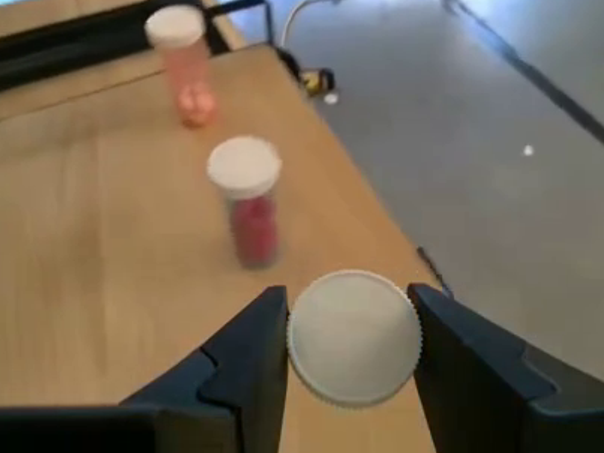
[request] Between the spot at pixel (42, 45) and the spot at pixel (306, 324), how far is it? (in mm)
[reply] 592 millimetres.
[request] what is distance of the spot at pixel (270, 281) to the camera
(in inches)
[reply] 8.7 inches.
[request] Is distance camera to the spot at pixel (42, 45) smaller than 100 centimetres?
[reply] Yes.
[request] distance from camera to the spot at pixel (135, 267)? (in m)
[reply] 0.226 metres.
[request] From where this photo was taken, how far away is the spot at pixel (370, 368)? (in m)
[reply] 0.090 metres.
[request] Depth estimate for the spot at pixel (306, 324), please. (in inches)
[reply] 3.6 inches.
